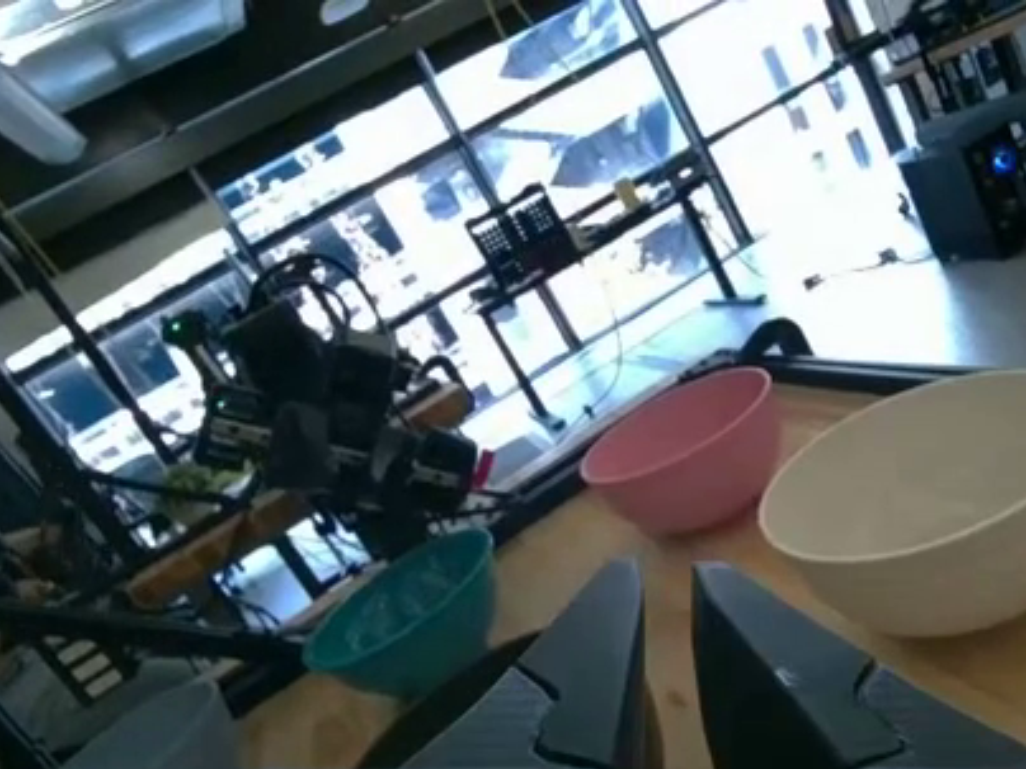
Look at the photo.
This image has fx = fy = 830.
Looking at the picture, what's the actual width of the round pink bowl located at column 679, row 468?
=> Roughly 12.8 cm
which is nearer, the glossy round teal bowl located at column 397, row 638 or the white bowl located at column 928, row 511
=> The white bowl
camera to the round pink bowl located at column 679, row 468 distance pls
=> Roughly 53.2 cm
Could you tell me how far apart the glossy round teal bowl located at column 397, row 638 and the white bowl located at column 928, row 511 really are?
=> Roughly 32.4 cm
